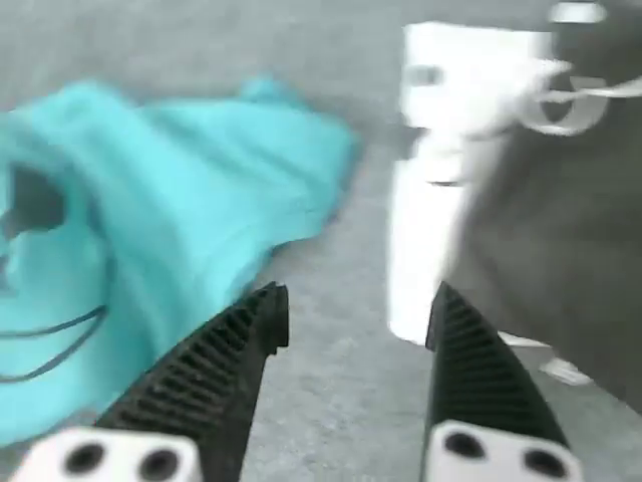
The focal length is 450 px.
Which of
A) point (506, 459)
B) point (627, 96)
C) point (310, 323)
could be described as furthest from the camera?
point (310, 323)

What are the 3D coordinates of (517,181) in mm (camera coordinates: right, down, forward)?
(86, -23, 195)

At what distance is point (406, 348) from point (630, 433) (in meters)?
0.139

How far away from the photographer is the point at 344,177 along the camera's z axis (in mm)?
221

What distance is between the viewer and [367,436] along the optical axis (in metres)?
0.263

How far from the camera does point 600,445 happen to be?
260 millimetres

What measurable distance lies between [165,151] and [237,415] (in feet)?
0.494

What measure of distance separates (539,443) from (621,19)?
17.8 cm

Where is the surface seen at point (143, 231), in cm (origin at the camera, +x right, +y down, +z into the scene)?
(-8.3, -0.2, 22.1)

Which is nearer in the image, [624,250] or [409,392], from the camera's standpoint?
[624,250]

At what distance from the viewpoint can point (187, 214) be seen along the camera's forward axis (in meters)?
0.221

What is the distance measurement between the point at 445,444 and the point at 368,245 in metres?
0.157

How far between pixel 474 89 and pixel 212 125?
0.385 ft

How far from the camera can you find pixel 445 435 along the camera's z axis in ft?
0.254

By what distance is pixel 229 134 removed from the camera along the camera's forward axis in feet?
0.698

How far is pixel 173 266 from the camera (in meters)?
0.227

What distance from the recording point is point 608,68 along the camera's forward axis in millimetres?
180

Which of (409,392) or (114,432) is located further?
(409,392)

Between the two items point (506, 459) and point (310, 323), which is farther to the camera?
point (310, 323)

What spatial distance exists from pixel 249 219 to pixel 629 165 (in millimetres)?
162

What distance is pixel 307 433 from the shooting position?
0.865 ft

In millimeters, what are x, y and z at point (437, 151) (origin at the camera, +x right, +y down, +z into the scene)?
(54, -37, 202)

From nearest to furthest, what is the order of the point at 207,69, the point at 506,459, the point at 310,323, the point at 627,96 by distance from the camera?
the point at 506,459 → the point at 627,96 → the point at 207,69 → the point at 310,323
